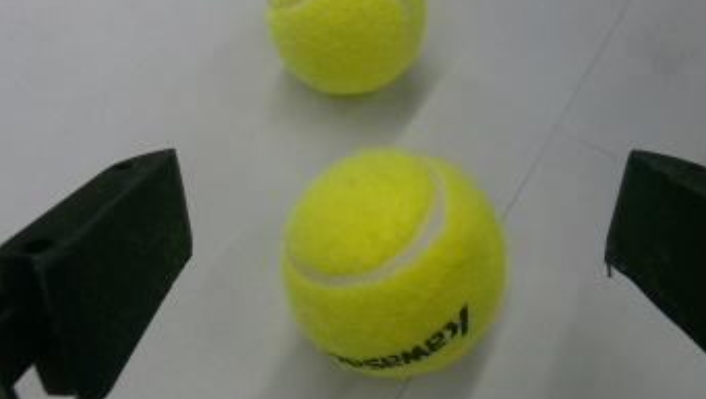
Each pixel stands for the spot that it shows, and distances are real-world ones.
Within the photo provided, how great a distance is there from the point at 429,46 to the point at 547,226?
109mm

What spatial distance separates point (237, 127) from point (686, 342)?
0.20 metres

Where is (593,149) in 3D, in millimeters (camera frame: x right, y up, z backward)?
(108, 22, -197)

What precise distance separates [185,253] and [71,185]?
0.423 feet

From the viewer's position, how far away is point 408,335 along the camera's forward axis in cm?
10.8

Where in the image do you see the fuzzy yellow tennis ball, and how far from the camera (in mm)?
(394, 263), 106 mm

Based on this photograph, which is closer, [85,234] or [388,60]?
[85,234]

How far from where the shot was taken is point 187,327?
16.0 centimetres

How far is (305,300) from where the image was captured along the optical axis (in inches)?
4.58

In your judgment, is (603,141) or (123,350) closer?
(123,350)

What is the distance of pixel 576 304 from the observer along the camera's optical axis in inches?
6.42

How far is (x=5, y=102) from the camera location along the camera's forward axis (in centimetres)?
21.3

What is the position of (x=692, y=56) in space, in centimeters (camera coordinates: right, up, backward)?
(17.5, 7.4, -22.4)

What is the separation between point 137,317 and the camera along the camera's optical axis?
0.252 ft

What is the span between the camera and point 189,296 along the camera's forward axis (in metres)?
0.17

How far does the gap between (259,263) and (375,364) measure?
72 mm

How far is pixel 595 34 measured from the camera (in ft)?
0.76

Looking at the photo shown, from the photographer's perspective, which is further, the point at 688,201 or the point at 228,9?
the point at 228,9
